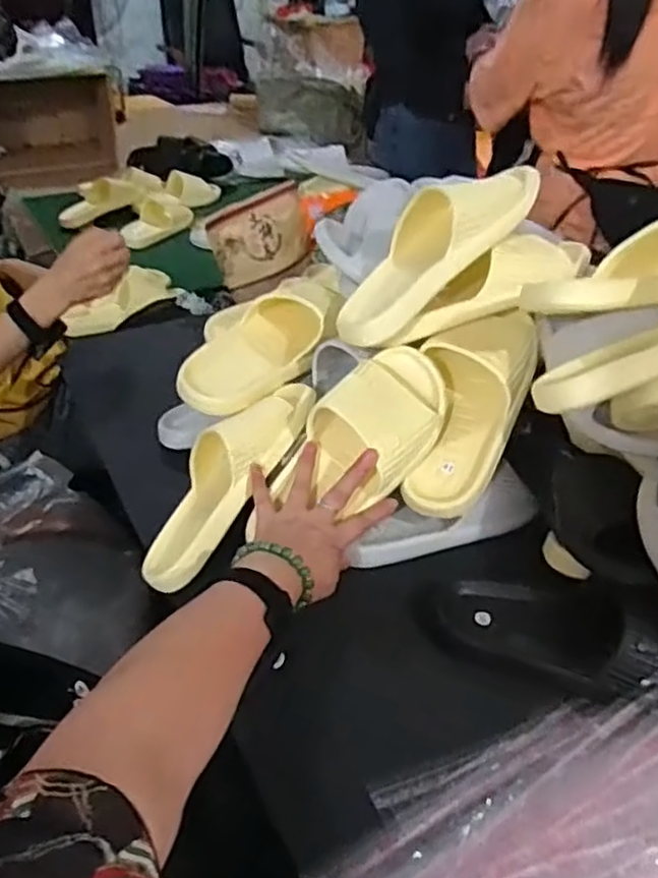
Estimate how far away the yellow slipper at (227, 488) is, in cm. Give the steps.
Edge pixels: (303, 383), (146, 582)
Real span across the line of sight ≈ 25.3 cm
Span in pixels = √((303 - 146)² + (582 - 383)²) = 253 px
Focal length ≈ 680 px
Depth = focal length · real span / span in pixels = 680 · 25.3 / 253 = 68.0 cm
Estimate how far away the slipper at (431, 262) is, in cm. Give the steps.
Edge pixels: (345, 342), (528, 167)
Real span across the line of sight ≈ 24.9 cm
Span in pixels = √((528 - 345)² + (342 - 167)²) = 253 px
Depth = focal length · real span / span in pixels = 680 · 24.9 / 253 = 66.9 cm
